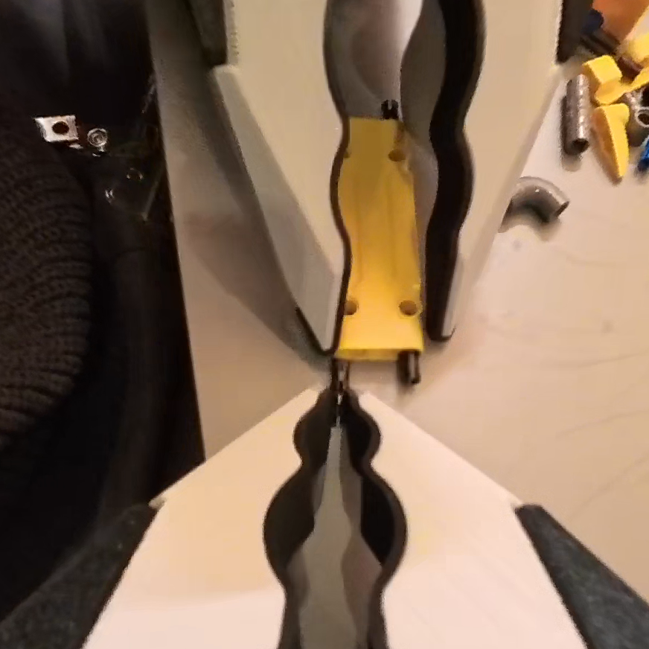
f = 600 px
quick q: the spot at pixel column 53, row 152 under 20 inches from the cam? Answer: Yes
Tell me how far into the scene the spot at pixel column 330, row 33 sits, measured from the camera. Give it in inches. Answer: 8.4 inches
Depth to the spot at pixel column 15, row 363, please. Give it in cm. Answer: 16.3 centimeters
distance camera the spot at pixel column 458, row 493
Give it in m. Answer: 0.094 meters
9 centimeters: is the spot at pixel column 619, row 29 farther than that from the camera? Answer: Yes
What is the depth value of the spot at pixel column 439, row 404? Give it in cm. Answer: 15.7 centimeters
